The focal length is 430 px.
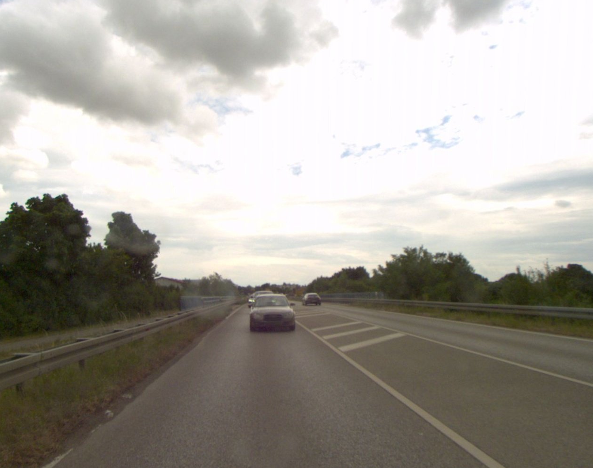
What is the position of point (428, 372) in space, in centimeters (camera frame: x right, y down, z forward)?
(249, 267, 825)

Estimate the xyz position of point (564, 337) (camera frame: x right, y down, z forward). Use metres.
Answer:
(7.66, 3.07, 13.06)

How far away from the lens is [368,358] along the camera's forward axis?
1004cm

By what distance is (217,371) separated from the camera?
27.9 ft

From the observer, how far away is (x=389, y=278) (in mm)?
38462

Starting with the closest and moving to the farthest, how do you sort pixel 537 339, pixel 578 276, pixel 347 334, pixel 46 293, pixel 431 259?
pixel 537 339 → pixel 347 334 → pixel 46 293 → pixel 431 259 → pixel 578 276

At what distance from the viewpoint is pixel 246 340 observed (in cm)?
1402

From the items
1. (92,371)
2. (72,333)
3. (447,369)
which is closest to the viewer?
(92,371)

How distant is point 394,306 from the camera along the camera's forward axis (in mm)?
31169

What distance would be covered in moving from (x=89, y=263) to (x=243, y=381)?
20.1 meters

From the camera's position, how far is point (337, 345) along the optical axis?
12337 millimetres

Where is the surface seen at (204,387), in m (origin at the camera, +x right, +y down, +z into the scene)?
(-1.63, 2.68, 7.08)

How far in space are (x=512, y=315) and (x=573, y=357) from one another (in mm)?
7390

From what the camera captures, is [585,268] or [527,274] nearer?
[527,274]

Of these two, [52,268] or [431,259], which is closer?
[52,268]

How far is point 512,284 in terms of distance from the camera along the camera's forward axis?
20062mm

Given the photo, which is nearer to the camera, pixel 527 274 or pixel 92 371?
pixel 92 371

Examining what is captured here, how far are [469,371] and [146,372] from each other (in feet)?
20.4

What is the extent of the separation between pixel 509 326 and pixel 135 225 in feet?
80.7

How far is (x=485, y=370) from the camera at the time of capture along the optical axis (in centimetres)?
825

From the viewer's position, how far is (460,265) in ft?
121

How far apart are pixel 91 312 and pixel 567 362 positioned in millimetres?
21621

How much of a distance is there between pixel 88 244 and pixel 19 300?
25.2 ft
